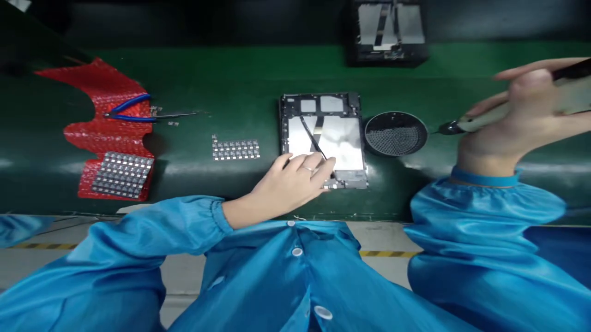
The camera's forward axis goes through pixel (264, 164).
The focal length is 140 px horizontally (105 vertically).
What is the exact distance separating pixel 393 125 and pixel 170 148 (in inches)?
18.05

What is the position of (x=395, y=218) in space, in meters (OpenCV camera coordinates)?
(0.254, 0.139, 0.280)

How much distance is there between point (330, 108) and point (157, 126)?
366 millimetres

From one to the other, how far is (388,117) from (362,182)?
180mm

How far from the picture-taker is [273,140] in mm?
297

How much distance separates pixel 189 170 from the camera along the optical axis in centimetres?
30.1

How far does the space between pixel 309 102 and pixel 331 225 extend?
0.435 meters

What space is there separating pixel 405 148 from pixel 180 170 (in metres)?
0.456

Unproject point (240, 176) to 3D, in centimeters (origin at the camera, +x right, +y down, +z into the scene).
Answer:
(-4.9, 3.2, 29.0)

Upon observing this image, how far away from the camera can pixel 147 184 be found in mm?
298

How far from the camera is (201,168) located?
29.8 centimetres

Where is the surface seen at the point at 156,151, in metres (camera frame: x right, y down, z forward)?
(-0.234, -0.035, 0.311)

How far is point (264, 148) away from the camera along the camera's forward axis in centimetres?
29.5

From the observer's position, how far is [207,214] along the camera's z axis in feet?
0.665

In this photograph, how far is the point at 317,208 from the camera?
282mm

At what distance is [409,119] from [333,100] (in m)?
0.157

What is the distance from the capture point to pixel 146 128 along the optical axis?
1.003 ft

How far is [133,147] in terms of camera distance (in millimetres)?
274
